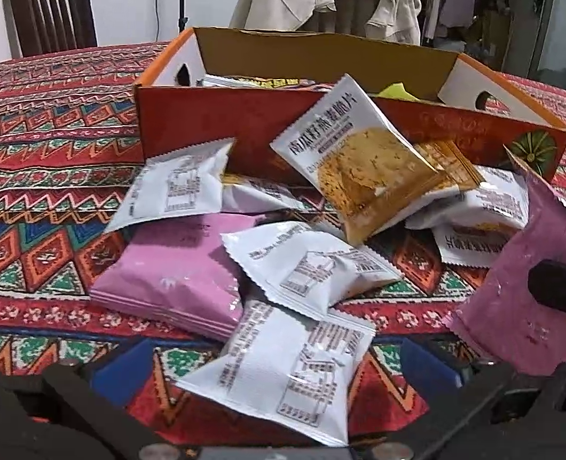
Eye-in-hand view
Operator: Does the surface at column 340, row 390 lie beyond 7 cm of the camera?
Robot: yes
Operator: The surface at column 486, row 13 from the surface at column 484, row 117, distance (cm)? Just the number.
Robot: 391.2
Operator: Is the surface at column 486, row 68 more distant from the camera than 50 cm?
Robot: no
Operator: Could you estimate how far the surface at column 486, row 13 is from the camera (cm)? Just the number.
Robot: 306.3
Operator: what is distance of the surface at column 357, row 30 to the camera
Give it in cm. Just the number.
Robot: 112.0
Operator: If I'm looking through this camera, how far away is the surface at column 244, row 286 (cm)? Just the number.
Robot: 17.9
